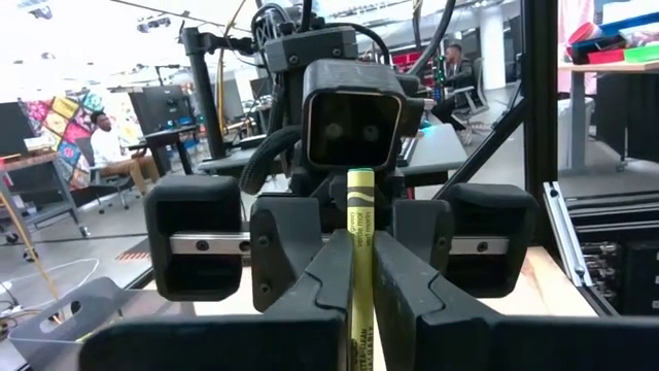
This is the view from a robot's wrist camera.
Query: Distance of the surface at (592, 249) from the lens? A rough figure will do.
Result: 0.5 m.
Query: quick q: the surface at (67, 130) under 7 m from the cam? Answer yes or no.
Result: Yes.
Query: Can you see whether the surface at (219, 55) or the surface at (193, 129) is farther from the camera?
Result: The surface at (193, 129).
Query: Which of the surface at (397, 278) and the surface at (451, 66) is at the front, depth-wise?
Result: The surface at (397, 278).
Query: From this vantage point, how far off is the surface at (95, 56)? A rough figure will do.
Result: 4.6 m.
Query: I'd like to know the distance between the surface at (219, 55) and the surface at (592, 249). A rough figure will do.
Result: 1.1 m.
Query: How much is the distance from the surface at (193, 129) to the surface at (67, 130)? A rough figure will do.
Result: 1.9 m.
